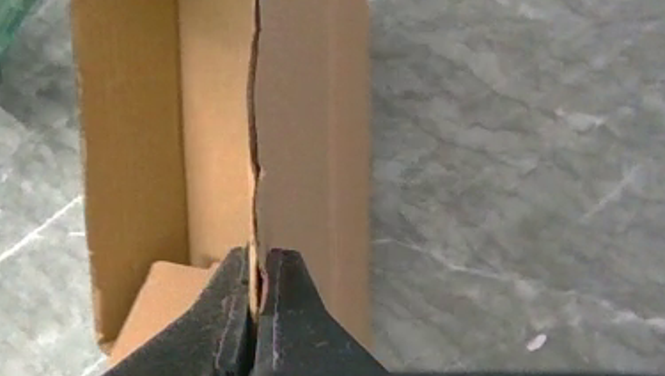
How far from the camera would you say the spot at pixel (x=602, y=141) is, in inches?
It's 11.4 inches away.
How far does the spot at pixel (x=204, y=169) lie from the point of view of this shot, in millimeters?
I'd say 317 millimeters.
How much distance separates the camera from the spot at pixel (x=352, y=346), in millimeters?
Roughly 94 millimeters.
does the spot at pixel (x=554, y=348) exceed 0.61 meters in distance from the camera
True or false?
False.
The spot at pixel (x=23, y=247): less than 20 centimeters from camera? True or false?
False.
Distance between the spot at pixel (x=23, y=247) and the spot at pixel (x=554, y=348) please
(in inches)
Best guess: 10.3 inches.
